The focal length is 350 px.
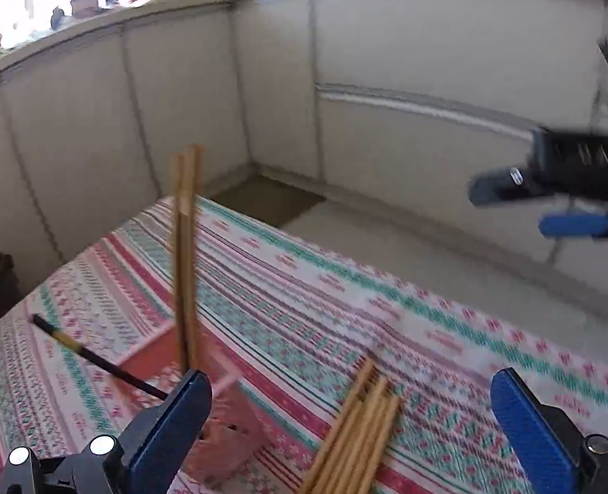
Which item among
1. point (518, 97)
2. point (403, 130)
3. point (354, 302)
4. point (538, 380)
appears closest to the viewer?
point (538, 380)

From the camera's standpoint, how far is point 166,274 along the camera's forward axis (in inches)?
19.26

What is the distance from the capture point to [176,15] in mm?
902

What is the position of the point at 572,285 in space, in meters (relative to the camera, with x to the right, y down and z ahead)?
(0.689, 0.087, 0.693)

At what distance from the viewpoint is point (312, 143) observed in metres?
1.075

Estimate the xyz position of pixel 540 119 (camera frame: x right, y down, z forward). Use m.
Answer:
(0.468, -0.277, 0.550)

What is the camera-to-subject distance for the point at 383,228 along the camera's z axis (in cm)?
106.4

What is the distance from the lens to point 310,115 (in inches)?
39.98

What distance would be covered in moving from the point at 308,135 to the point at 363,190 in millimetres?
252

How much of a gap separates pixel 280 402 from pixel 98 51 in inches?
42.13

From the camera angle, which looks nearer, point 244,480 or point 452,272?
point 244,480

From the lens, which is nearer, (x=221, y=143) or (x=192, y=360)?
(x=192, y=360)

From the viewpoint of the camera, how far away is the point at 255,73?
1083mm

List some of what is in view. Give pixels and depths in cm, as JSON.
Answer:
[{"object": "patterned tablecloth", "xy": [465, 443], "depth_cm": 23.9}, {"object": "pink square holder", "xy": [219, 415], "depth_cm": 22.0}, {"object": "dark chopstick", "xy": [90, 355], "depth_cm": 21.4}]

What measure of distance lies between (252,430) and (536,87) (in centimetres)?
74.3

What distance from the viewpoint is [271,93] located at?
1085 millimetres

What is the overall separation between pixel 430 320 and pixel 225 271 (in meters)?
0.283

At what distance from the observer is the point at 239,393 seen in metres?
0.225
